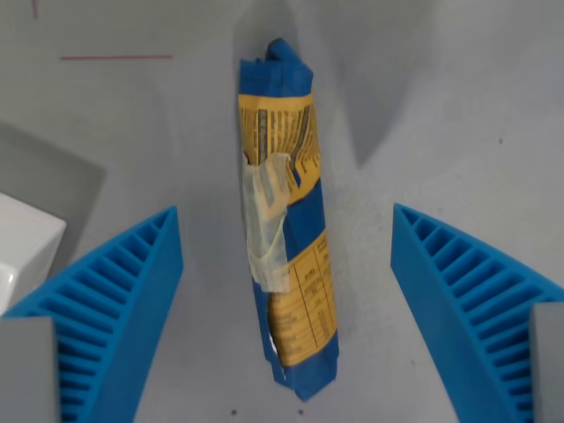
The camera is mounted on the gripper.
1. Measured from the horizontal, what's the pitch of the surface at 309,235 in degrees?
49°
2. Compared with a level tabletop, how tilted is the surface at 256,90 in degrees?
54°
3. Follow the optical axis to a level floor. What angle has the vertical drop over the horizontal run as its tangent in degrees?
68°
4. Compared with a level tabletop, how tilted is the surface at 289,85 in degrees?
11°
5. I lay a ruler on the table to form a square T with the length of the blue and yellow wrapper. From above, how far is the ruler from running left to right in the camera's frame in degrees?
9°
